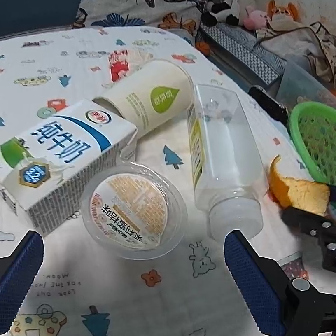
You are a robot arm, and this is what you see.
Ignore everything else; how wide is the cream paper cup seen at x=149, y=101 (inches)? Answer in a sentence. Edge to edge, the cream paper cup seen at x=149, y=101 spans 2.2 in.
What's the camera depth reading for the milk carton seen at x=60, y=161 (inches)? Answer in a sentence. Along the camera's viewing axis, the milk carton seen at x=60, y=161 is 6.5 in out.
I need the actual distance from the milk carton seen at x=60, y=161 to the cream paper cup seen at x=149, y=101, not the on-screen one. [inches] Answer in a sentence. Measured point to point, the milk carton seen at x=60, y=161 and the cream paper cup seen at x=149, y=101 are 3.7 in apart.
